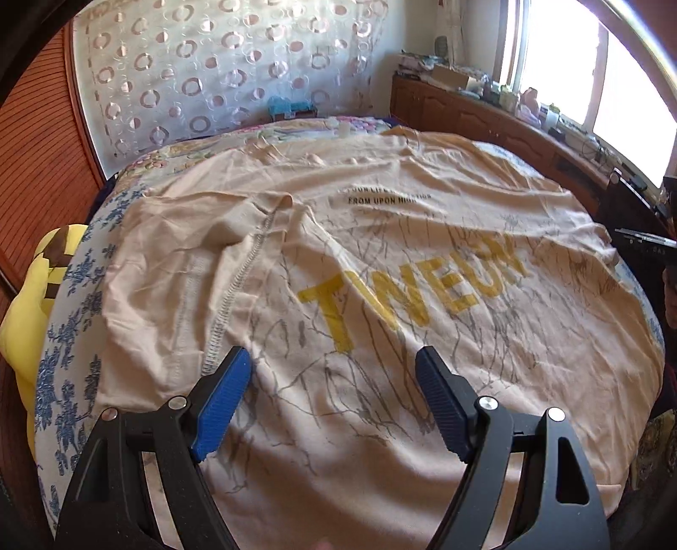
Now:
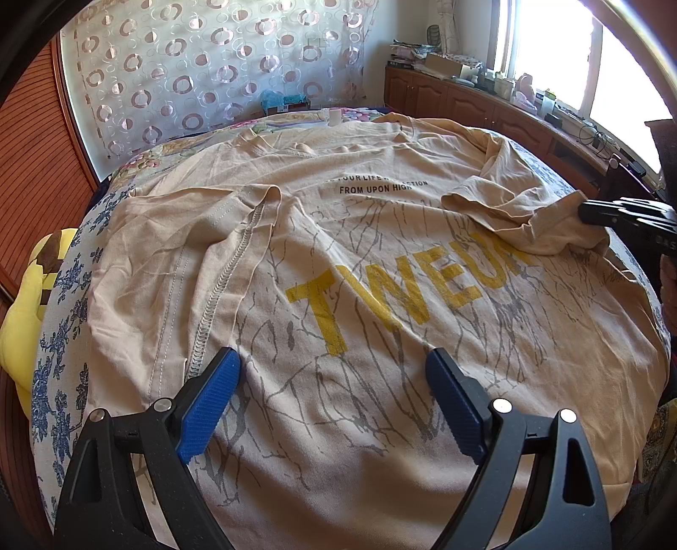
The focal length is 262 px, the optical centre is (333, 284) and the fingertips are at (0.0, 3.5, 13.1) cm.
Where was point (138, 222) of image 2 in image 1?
[154, 221]
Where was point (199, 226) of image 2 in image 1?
[216, 228]
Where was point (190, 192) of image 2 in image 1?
[205, 195]
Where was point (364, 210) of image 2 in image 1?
[371, 220]
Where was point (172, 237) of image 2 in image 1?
[188, 237]
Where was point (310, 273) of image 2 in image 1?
[320, 277]
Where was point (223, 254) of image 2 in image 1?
[238, 256]
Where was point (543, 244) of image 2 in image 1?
[539, 256]
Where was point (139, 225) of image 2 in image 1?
[155, 224]
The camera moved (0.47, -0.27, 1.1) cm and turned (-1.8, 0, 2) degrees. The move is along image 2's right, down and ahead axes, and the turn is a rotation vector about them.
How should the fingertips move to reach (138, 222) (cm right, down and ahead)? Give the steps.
Same point in image 1: (154, 221)
Lens distortion: too large to triangulate
Depth ≈ 15.6 cm
Right of the camera ≈ -15.1 cm
Down from the camera ≈ -4.8 cm
Offset = (right, down, depth) − fingertips = (-15.1, -4.8, 15.6) − (0.0, 3.5, 13.1) = (-15.1, -8.3, 2.5) cm
Would the fingertips close on that exact spot? no
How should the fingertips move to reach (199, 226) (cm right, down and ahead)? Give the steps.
Same point in image 1: (216, 228)
Lens distortion: too large to triangulate
Depth ≈ 14.9 cm
Right of the camera ≈ -8.6 cm
Down from the camera ≈ -3.8 cm
Offset = (right, down, depth) − fingertips = (-8.6, -3.8, 14.9) − (0.0, 3.5, 13.1) = (-8.6, -7.3, 1.8) cm
Would the fingertips close on that exact spot? no
